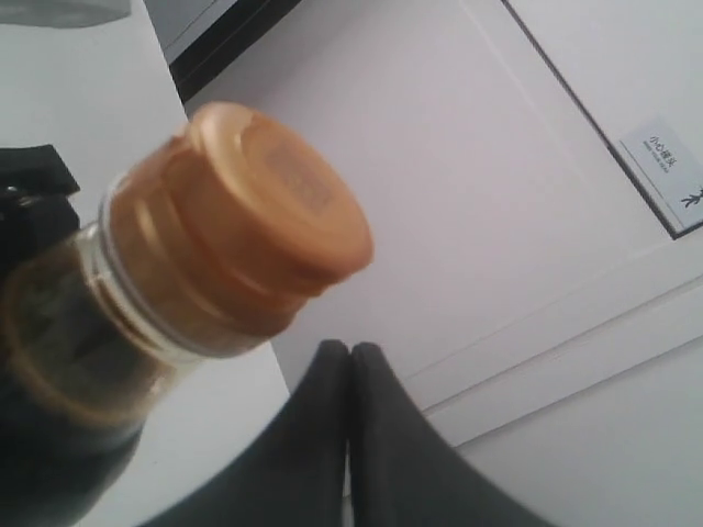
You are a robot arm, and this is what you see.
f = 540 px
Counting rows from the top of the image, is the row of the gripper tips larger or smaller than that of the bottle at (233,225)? larger
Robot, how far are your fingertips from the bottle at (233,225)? around 0.051 m
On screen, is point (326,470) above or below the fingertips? below
